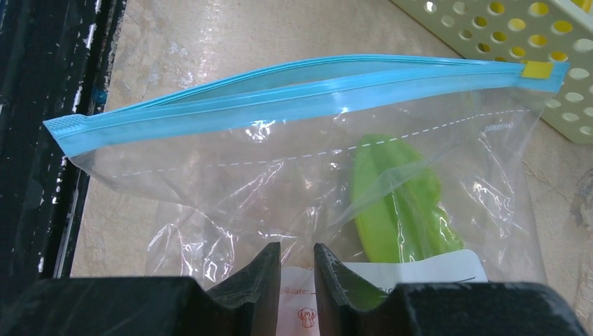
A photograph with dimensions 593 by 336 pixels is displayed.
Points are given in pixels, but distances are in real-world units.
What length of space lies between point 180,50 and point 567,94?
256mm

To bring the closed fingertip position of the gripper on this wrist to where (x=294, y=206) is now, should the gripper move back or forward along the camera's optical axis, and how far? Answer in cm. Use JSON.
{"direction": "forward", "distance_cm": 6.4}

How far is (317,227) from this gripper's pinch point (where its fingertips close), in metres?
0.065

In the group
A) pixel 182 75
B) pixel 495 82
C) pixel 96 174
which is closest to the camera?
pixel 495 82

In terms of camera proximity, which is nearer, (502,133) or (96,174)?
(96,174)

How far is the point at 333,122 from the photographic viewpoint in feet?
0.683

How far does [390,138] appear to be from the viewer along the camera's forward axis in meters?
0.209

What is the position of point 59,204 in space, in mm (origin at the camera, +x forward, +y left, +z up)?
(204, 165, -22)

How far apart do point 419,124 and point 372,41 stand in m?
0.070

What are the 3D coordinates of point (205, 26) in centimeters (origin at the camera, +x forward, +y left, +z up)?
(21.7, 7.0, 10.4)

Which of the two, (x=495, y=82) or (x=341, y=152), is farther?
(x=341, y=152)

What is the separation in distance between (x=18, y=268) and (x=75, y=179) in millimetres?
67

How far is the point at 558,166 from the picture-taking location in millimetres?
224

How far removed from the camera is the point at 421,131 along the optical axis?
8.67 inches

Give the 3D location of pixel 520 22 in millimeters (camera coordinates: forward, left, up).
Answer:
(168, -122, 83)

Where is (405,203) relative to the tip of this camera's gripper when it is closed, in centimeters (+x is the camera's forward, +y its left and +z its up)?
(1.9, -5.9, 1.9)

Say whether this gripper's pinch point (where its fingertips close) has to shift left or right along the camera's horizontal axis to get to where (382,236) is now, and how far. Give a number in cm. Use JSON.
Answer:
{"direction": "right", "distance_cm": 4.6}

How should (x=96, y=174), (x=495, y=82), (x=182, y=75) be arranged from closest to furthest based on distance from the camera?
(x=495, y=82)
(x=96, y=174)
(x=182, y=75)

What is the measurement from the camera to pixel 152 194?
0.671 feet

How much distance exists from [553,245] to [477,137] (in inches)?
3.77

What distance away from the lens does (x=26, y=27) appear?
8.11 inches

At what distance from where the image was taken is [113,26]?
21.3 centimetres

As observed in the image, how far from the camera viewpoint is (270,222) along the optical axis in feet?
0.687

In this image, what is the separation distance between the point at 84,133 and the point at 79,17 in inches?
5.87

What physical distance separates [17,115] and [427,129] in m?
0.285

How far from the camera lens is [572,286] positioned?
0.219 m

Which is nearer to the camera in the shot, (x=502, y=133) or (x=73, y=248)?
(x=73, y=248)
